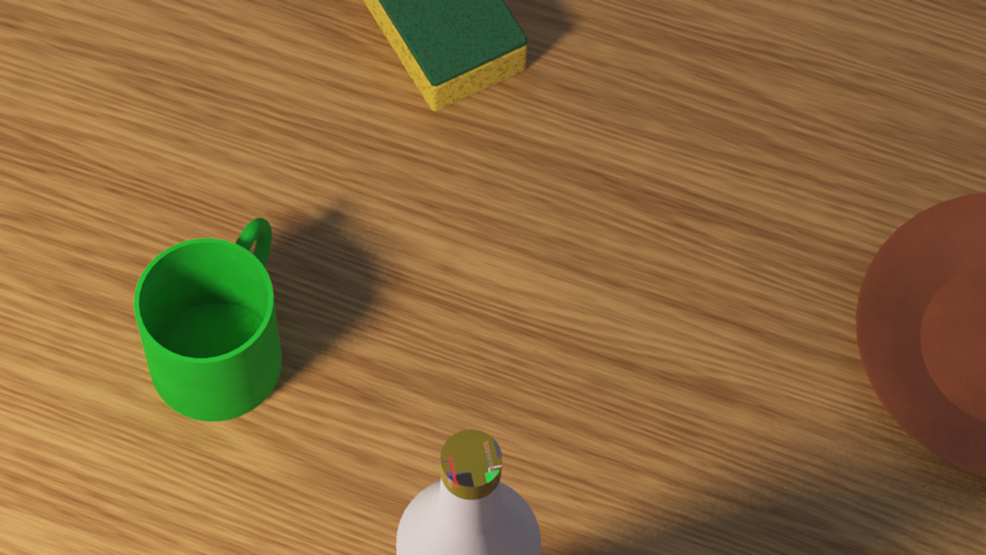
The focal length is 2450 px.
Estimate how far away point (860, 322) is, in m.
1.530
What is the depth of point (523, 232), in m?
1.577
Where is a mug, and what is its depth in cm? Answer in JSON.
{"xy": [211, 321], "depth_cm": 154.0}
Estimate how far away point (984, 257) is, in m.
1.569
